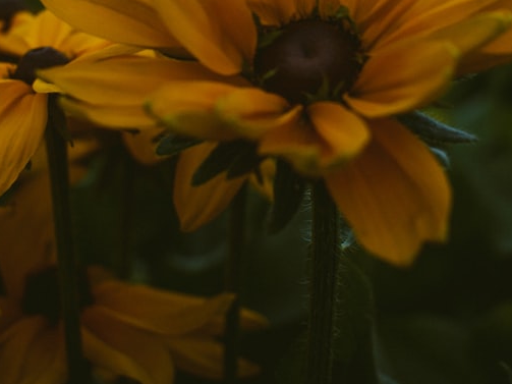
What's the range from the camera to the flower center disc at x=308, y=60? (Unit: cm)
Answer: 25.8 centimeters
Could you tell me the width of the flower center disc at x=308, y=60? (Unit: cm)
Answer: 1.8 centimeters
